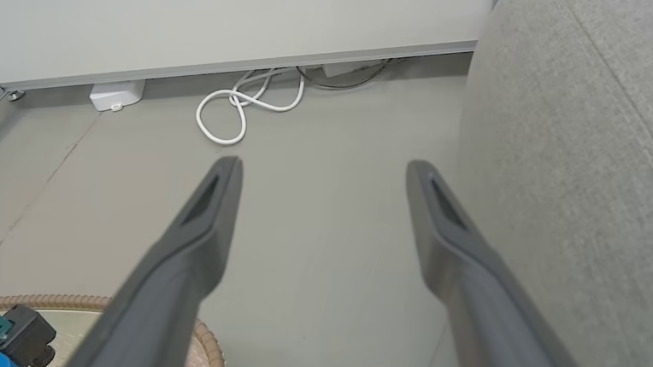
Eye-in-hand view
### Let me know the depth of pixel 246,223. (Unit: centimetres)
I'd estimate 58.2 cm.

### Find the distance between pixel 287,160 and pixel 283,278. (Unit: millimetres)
The distance is about 198 mm.

